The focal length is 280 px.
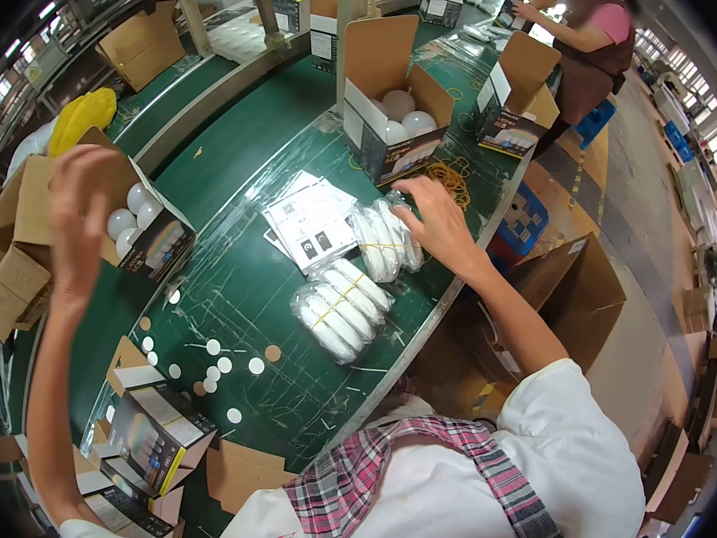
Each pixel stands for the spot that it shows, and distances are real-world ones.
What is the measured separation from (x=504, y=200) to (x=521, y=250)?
0.329m

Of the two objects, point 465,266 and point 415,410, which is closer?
point 465,266

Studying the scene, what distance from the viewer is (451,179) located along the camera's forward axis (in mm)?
482

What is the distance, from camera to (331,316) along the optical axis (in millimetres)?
370

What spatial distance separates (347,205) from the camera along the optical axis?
0.449 meters

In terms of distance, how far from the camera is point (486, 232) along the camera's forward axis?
469 mm

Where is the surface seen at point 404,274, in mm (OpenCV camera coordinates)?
(77, 10, 455)

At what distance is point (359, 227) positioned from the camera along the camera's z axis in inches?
15.68

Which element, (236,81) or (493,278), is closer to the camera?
(493,278)

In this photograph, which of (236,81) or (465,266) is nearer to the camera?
(465,266)

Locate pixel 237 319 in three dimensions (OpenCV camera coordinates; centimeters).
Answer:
(-19.4, 8.0, 40.9)

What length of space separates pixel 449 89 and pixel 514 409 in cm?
70.1

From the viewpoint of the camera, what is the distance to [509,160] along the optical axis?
1.718ft

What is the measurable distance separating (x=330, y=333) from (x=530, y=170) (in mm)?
1577

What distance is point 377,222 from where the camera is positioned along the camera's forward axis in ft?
1.318

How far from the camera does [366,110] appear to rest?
1.135ft

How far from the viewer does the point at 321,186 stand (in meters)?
0.434

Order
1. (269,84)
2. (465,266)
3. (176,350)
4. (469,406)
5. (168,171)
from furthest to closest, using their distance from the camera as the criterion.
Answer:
(469,406) → (269,84) → (168,171) → (176,350) → (465,266)

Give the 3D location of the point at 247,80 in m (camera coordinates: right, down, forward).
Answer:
(-0.262, -0.451, 0.506)

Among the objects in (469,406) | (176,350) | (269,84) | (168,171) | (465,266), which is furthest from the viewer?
(469,406)

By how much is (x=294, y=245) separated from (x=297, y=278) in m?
0.054

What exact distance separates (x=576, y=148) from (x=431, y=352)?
1853 mm

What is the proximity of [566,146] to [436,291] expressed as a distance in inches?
75.68
